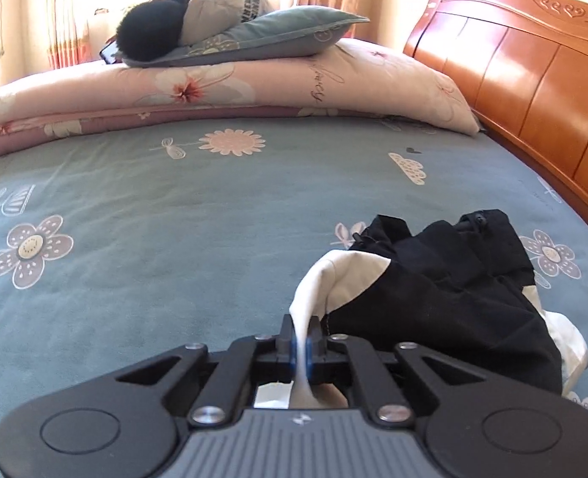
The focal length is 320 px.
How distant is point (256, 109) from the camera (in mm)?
774

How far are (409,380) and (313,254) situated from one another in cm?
34.2

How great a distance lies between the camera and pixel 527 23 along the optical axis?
2.263ft

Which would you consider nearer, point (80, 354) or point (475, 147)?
point (80, 354)

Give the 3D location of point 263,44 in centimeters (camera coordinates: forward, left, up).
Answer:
(71.9, 8.4, 52.2)

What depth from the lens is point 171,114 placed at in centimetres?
72.9

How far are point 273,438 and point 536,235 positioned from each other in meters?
0.69

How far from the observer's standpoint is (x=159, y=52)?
26.82 inches

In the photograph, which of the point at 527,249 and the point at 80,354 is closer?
the point at 80,354

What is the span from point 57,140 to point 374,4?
2.14 m

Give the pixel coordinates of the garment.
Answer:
(440,297)

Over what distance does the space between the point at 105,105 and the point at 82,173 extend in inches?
9.97

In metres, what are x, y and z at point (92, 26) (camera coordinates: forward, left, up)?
(1.510, 1.477, 1.550)

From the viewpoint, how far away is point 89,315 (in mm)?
308

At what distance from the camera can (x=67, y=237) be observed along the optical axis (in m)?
0.40

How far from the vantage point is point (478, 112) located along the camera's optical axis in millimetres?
973

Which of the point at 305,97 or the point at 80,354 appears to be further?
the point at 305,97

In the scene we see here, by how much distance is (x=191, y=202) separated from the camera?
0.49 meters
